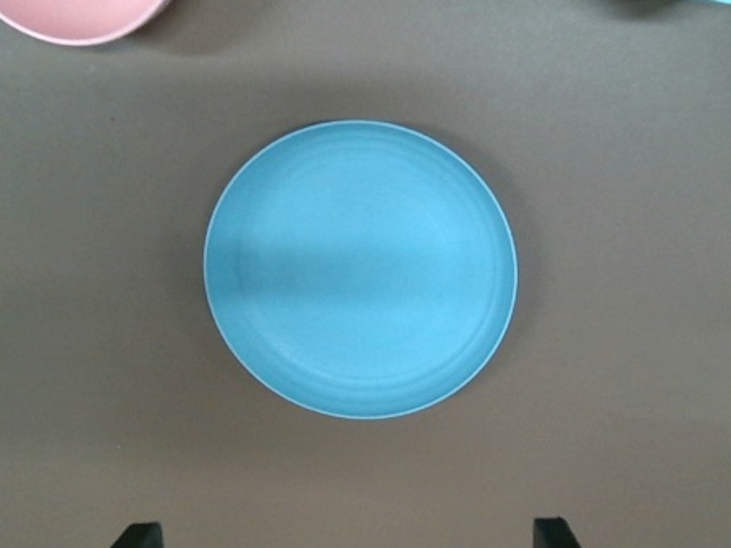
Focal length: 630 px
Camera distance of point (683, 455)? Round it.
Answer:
44cm
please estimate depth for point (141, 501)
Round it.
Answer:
50cm
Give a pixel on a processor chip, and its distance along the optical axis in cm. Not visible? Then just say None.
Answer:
None
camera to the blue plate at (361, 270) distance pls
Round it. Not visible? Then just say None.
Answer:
42cm
